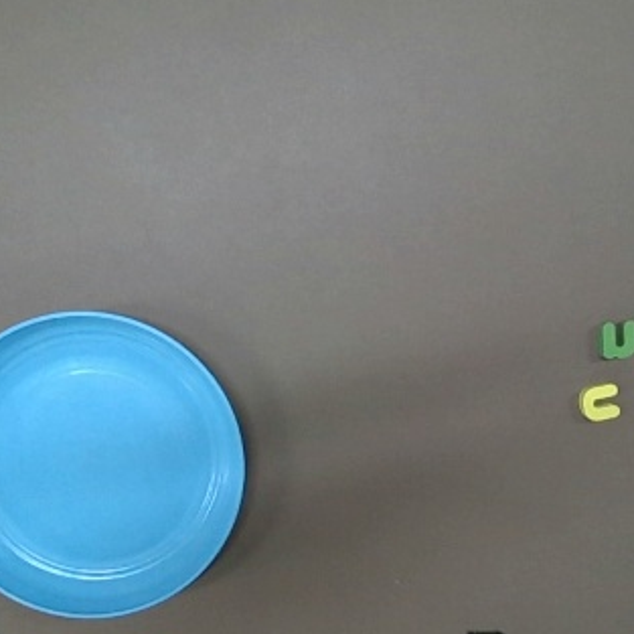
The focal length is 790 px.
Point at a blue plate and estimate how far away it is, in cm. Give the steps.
Pixel: (88, 444)
Opposite edges: (86, 312), (86, 616)
Apparent span = 616 - 312 = 304 px
Physical span ≈ 19.8 cm
Distance = focal length * physical span / apparent span = 790 * 19.8 / 304 = 51.5 cm
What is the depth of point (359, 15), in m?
0.487
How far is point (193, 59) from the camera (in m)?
0.487
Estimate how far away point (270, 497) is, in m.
0.524
